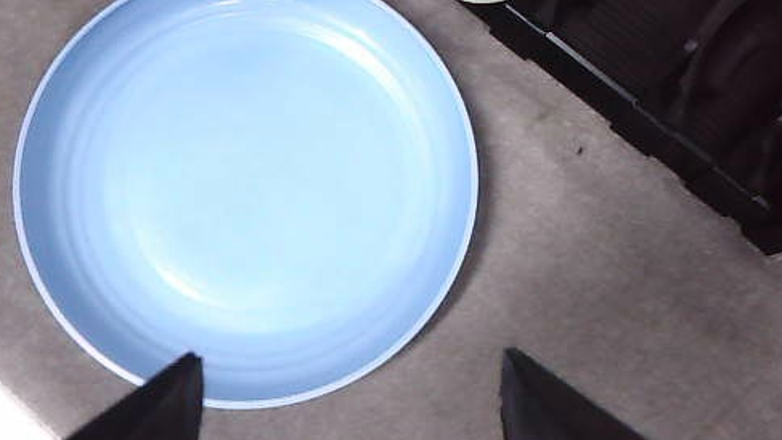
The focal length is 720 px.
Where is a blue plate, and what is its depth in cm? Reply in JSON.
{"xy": [248, 171], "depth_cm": 33.9}
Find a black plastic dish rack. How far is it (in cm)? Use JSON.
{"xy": [668, 28], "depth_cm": 35.7}
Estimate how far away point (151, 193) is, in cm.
33.4
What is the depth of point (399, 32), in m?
0.333
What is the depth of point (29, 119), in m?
0.318
